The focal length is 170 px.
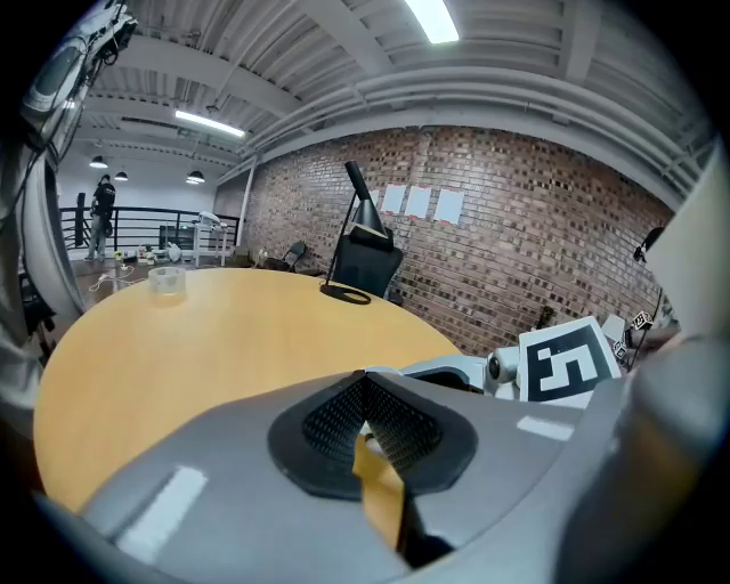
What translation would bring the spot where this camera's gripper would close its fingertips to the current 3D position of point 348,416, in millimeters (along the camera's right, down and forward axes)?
(-18, 20, -24)

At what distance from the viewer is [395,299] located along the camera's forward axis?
3.111 feet

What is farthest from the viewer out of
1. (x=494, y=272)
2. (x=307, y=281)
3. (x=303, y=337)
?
(x=494, y=272)

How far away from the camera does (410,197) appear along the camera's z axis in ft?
5.059

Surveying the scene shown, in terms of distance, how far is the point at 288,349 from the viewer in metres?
0.305

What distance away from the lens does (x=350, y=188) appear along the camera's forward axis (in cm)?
191.4

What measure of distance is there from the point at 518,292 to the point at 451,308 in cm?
58.0

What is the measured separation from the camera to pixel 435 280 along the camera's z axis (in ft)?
4.859

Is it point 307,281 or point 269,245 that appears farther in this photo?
point 269,245

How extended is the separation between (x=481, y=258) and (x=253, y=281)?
155.9cm

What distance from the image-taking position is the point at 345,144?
191.8cm

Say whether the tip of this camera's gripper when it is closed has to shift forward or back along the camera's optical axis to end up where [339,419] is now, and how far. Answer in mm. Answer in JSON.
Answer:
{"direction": "back", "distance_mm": 31}

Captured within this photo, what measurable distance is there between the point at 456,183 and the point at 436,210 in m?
0.320

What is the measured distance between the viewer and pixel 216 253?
9.894 ft

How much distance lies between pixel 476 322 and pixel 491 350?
0.952 ft

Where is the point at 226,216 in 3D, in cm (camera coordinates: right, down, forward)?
(-328.9, -175.6, 324.9)

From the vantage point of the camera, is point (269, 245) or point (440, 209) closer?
point (440, 209)

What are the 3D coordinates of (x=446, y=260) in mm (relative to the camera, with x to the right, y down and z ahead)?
(712, -258, 1414)

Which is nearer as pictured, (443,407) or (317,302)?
(443,407)

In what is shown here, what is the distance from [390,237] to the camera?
1246mm

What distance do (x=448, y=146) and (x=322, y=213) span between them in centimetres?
169.8

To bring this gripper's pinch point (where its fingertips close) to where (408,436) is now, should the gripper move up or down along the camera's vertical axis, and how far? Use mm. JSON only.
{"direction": "down", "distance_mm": 18}

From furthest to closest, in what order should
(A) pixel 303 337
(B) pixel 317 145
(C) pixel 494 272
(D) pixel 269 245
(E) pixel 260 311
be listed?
(D) pixel 269 245
(B) pixel 317 145
(C) pixel 494 272
(E) pixel 260 311
(A) pixel 303 337

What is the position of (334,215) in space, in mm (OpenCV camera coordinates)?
(-386, -956, 2070)

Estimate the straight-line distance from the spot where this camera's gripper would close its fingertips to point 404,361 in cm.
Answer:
29.0

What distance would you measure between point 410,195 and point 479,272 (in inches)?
38.07

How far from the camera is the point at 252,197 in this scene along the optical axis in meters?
3.421
